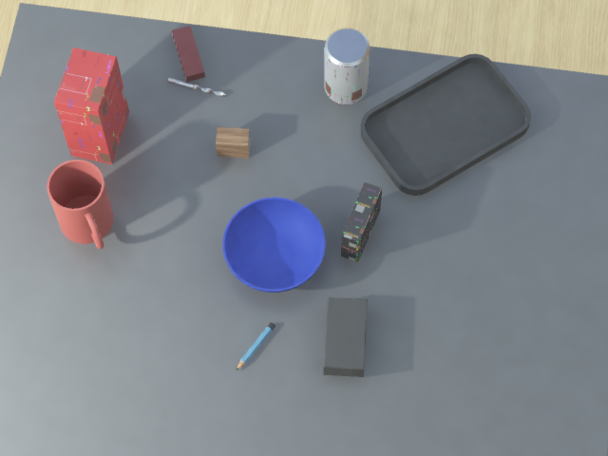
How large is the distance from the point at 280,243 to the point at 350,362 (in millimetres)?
220

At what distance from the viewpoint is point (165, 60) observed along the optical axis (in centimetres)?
240.7

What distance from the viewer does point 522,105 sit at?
235.0cm

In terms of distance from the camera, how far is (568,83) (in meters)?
2.384

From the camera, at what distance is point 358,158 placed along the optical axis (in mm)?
2334

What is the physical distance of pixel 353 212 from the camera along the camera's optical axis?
2214mm

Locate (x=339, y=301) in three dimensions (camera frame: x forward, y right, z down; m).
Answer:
(2.200, 0.050, 0.104)

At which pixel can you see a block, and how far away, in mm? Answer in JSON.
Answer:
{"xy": [188, 53], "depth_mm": 2393}

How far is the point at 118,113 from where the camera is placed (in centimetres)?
230.1

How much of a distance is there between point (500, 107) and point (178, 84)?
0.493 meters

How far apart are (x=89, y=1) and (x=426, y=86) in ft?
4.141

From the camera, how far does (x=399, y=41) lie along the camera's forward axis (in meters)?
3.371

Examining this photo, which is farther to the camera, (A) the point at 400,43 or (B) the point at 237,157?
(A) the point at 400,43

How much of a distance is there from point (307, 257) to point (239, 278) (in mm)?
113

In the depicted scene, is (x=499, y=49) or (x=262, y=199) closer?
(x=262, y=199)

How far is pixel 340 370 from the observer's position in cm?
217.1

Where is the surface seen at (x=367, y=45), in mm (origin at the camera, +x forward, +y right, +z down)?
(2274, 92, -267)

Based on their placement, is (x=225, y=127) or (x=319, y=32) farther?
(x=319, y=32)
